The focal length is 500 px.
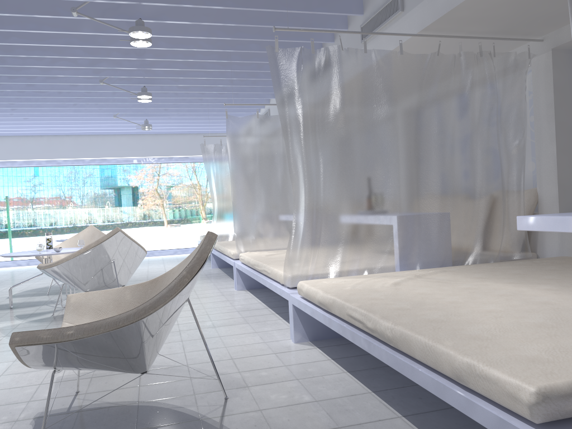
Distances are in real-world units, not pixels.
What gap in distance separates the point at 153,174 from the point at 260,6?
26.9 feet

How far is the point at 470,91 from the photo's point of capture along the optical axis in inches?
135

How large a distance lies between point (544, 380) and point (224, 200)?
6.50 m

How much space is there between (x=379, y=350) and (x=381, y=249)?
146cm

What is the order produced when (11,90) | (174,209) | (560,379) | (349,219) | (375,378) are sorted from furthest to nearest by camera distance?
(174,209) > (11,90) > (349,219) > (375,378) > (560,379)

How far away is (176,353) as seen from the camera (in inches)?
118

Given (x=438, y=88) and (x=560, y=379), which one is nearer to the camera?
(x=560, y=379)

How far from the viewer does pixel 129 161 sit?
9.90 m

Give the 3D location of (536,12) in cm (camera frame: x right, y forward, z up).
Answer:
(159, 314, 129)

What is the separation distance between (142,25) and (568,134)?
10.8ft

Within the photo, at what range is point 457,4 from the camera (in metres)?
2.97

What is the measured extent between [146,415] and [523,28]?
11.1 feet

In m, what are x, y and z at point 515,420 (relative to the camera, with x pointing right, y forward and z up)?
(0.56, 1.20, -0.50)

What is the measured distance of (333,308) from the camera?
239cm

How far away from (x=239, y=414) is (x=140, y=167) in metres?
10.2

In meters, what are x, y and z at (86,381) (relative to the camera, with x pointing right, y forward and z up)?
(-1.03, 2.56, -0.87)

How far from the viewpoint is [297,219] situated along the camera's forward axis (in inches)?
126

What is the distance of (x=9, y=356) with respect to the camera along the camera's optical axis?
3.12m

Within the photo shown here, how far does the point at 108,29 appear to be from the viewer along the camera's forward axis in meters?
4.35

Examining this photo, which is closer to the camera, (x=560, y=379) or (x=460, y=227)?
(x=560, y=379)

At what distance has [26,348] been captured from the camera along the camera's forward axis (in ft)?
5.54

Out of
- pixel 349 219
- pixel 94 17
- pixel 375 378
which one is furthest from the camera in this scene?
pixel 94 17

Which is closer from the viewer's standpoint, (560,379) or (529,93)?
(560,379)
